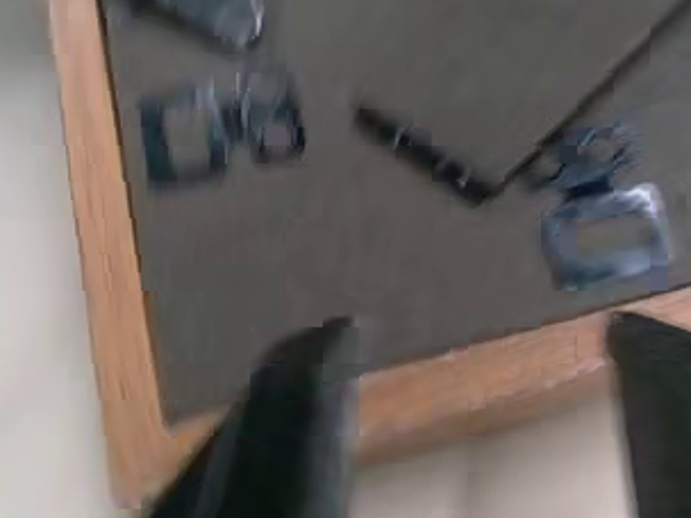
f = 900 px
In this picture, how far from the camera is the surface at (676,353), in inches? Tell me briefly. Seen from the camera, the surface at (676,353) lies at a depth of 3.2 in.
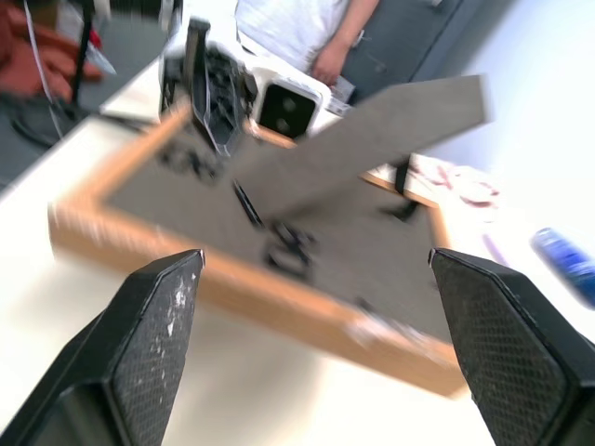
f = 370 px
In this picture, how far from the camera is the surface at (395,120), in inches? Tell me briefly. Seen from the camera, the surface at (395,120) lies at a depth of 6.3 in.
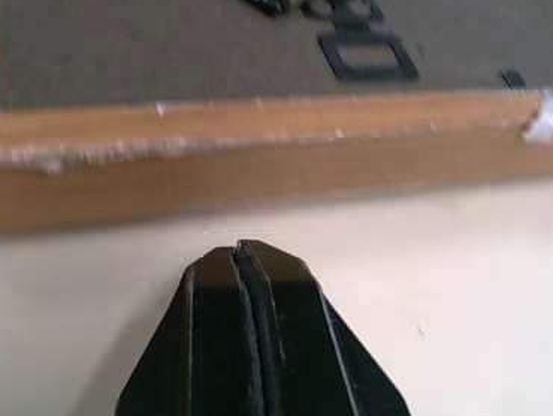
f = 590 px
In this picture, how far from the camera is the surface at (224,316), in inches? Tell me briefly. Seen from the camera, the surface at (224,316) lies at a depth of 2.7 in.
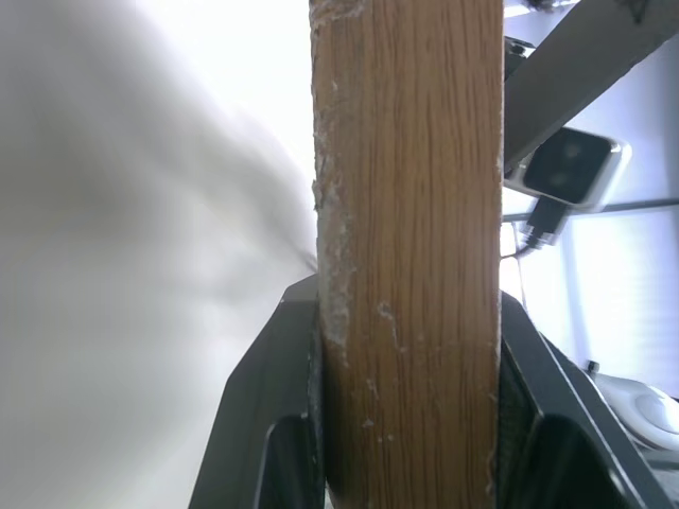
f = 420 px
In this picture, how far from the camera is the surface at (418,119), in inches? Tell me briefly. Seen from the camera, the surface at (418,119) lies at a depth of 2.4 in.
